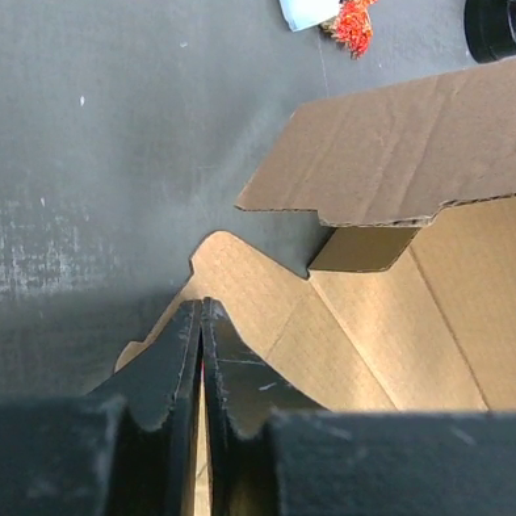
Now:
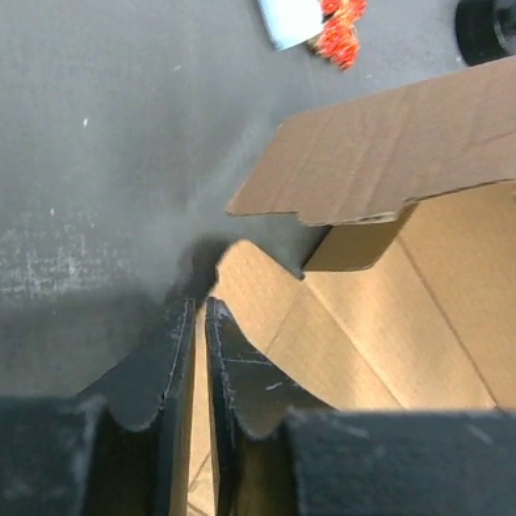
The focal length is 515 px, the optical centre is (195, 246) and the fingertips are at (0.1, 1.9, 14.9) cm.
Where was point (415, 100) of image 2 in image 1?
[450, 91]
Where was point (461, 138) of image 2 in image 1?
[508, 136]
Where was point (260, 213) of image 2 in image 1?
[274, 209]
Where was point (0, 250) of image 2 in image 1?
out of view
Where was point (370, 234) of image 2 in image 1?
[387, 235]
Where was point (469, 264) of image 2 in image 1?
[477, 268]
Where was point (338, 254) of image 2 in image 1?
[347, 254]
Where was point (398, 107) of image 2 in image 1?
[430, 98]
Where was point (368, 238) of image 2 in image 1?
[383, 239]
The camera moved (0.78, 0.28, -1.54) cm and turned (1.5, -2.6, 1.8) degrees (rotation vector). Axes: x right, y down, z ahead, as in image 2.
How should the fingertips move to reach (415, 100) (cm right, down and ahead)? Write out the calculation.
In image 1: (450, 91)
Lens distortion: small
With the camera's turn undone = (450, 91) rotated by (-1.5, 2.6, -1.8) degrees = (473, 94)
Shift in x = 473 - 415 = 58 px
Pixels from centre = 473 - 195 = 278 px
Depth = (focal length * move right - pixels from centre * move ahead) / shift = (515 * 0.78 - 278 * (-1.54)) / 58 = (401.7 - (-428.12)) / 58 = 829.82 / 58 = 14.3 cm
Right of the camera = (x - centre x) * depth / focal length = (415 - 195) * 14.3 / 515 = 6.1 cm
Down from the camera = (y - centre y) * depth / focal length = (100 - 246) * 14.3 / 515 = -4.1 cm
From the fingertips = (right, down, depth) - fingertips = (6.1, -4.1, 14.3) - (0.1, 1.9, 14.9) = (6.0, -6.0, -0.6) cm
Between the fingers? no
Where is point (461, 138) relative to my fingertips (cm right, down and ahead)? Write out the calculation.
In image 1: (508, 136)
Lens distortion: small
With the camera's turn undone = (508, 136) rotated by (-1.5, 2.6, -1.8) degrees = (536, 137)
Shift in x = 536 - 461 = 75 px
Pixels from centre = 536 - 195 = 341 px
Depth = (focal length * move right - pixels from centre * move ahead) / shift = (515 * 0.78 - 341 * (-1.54)) / 75 = (401.7 - (-525.14)) / 75 = 926.84 / 75 = 12.4 cm
Right of the camera = (x - centre x) * depth / focal length = (461 - 195) * 12.4 / 515 = 6.4 cm
Down from the camera = (y - centre y) * depth / focal length = (138 - 246) * 12.4 / 515 = -2.6 cm
From the fingertips = (right, down, depth) - fingertips = (6.4, -2.6, 12.4) - (0.1, 1.9, 14.9) = (6.3, -4.5, -2.5) cm
Between the fingers? no
